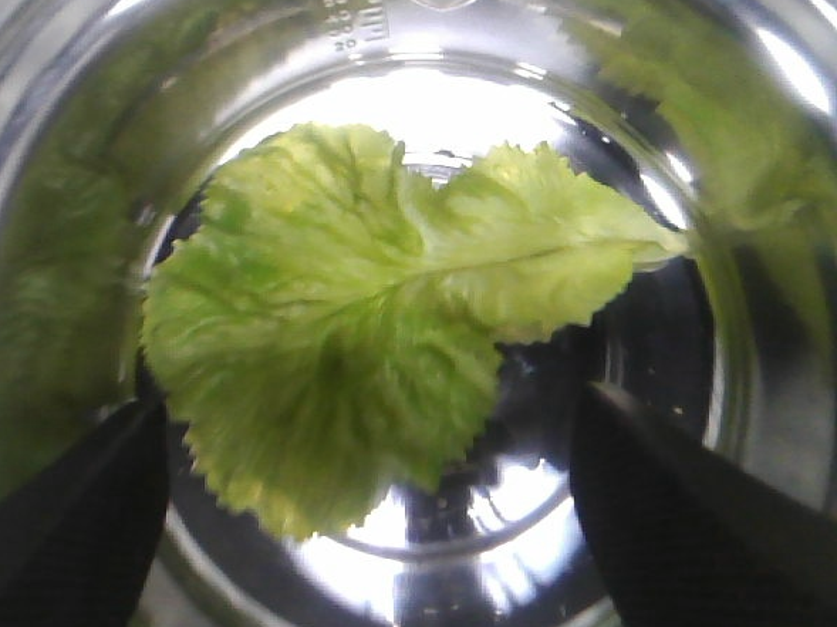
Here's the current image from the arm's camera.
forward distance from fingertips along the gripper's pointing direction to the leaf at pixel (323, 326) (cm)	10.3
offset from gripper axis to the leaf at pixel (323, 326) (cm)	left: 1.2, down: 3.1
